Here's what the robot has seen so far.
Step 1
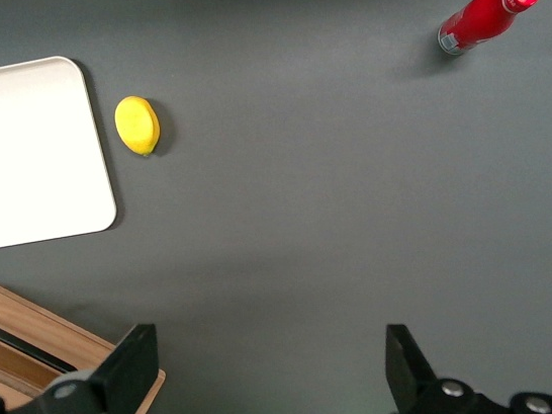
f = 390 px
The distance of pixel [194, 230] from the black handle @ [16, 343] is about 11.2 inches.
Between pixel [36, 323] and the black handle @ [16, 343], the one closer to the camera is the black handle @ [16, 343].
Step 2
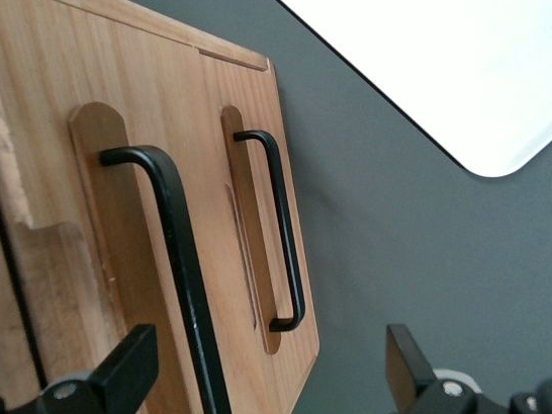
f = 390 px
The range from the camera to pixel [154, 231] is 7.9 inches.
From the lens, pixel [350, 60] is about 15.2 inches away.
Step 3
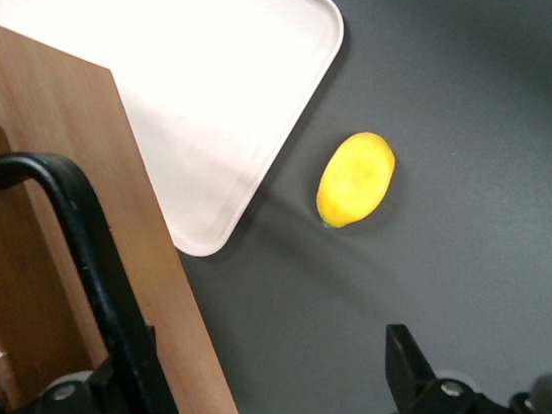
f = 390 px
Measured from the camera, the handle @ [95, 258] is 4.3 inches away.
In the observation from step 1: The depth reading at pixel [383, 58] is 22.1 inches.
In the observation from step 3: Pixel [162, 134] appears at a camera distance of 15.3 inches.
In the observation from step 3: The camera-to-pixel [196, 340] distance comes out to 8.3 inches.
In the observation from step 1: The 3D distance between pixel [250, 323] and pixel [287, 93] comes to 14.9 inches.
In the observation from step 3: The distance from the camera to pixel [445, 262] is 13.6 inches.
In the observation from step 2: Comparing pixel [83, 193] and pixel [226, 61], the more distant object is pixel [226, 61].
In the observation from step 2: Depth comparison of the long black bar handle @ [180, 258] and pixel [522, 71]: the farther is pixel [522, 71].
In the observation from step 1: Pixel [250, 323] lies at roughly 25.9 inches from the camera.
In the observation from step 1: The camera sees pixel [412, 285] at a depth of 24.7 inches.
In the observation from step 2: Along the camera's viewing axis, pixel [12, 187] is 5.7 inches out.
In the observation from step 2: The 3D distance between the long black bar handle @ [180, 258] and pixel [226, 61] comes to 8.1 inches.
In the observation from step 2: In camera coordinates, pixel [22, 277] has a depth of 5.8 inches.
